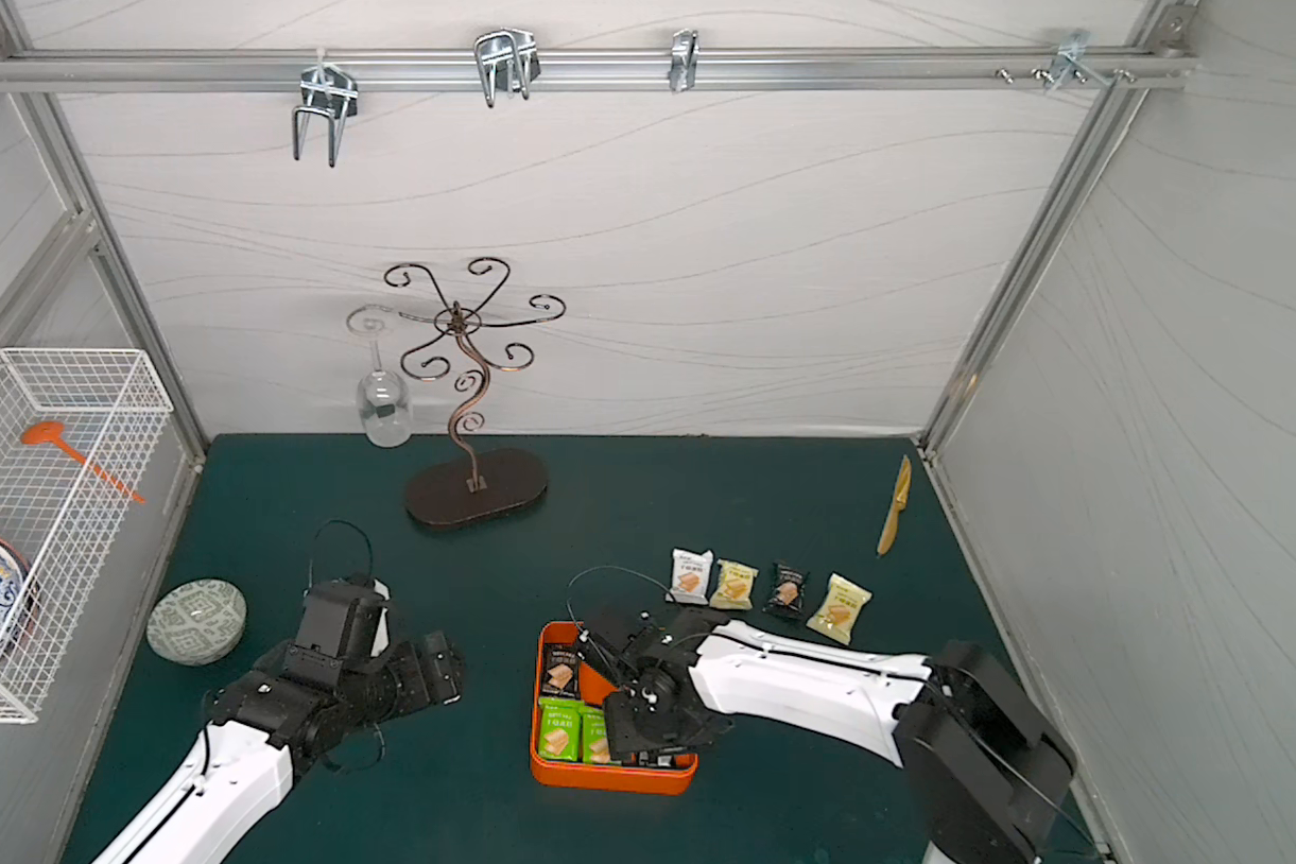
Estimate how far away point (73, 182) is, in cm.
90.8
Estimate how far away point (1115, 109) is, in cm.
86.0
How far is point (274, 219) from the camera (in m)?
0.986
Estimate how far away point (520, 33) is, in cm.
77.2
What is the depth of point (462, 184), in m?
0.952
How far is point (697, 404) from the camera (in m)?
1.230
